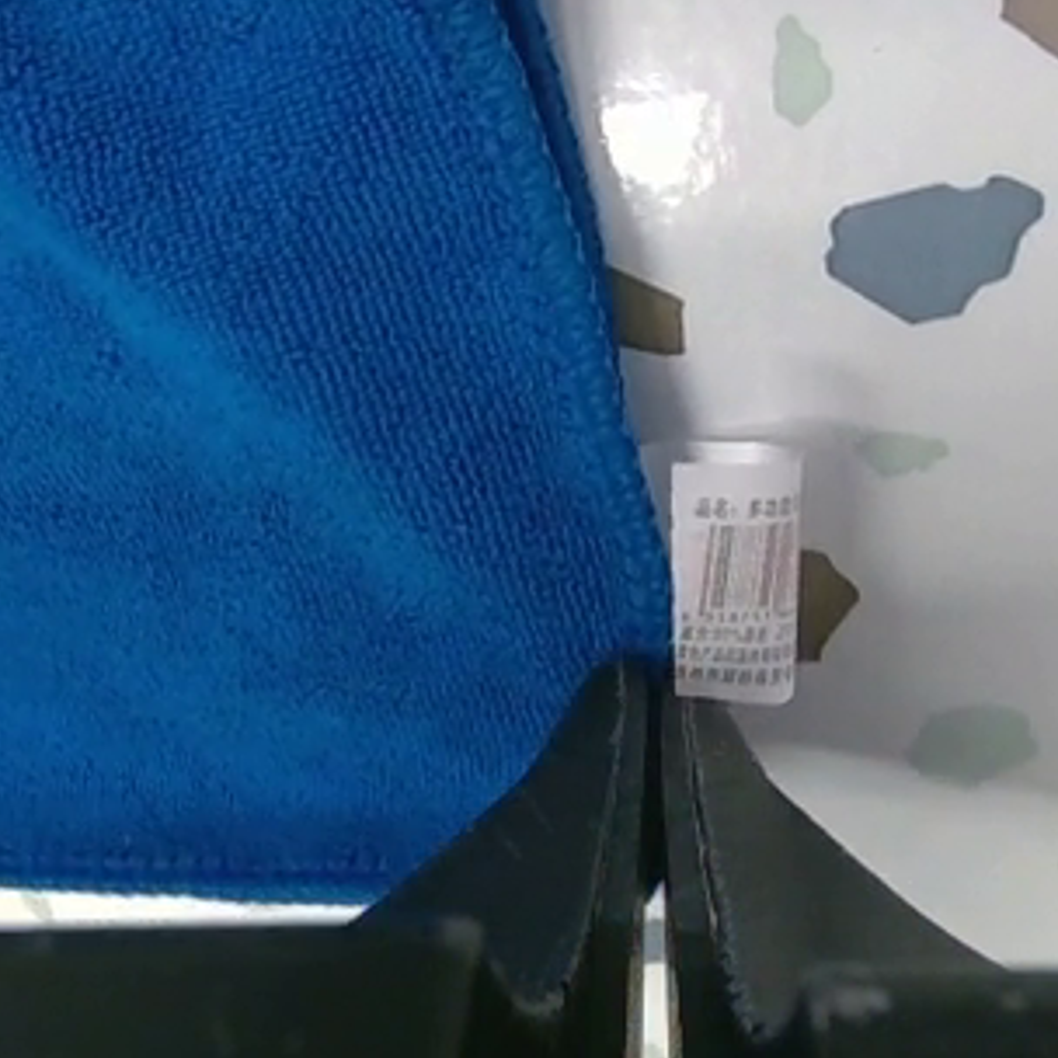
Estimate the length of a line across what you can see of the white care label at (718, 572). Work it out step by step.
Physical size ~ 1.3 cm
Edges: (673, 572), (798, 572)
Apparent size = 798 - 673 = 125 px
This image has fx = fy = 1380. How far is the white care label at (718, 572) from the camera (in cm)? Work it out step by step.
Distance = focal length * physical size / apparent size = 1380 * 1.3 / 125 = 14.4 cm
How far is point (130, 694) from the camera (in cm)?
17.6
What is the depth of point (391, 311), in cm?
13.7
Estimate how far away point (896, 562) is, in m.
0.137
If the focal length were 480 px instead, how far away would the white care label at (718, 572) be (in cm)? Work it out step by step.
Distance = focal length * physical size / apparent size = 480 * 1.3 / 125 = 5.0 cm
